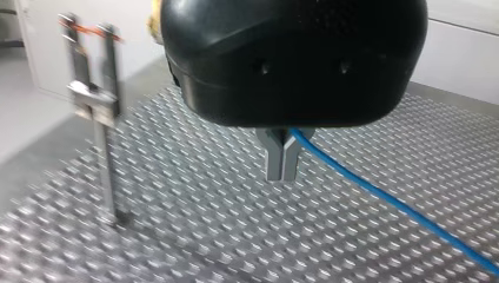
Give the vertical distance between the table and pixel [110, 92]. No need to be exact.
roughly 13 cm
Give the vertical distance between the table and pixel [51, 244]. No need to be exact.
roughly 0 cm
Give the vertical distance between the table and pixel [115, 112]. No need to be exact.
roughly 11 cm
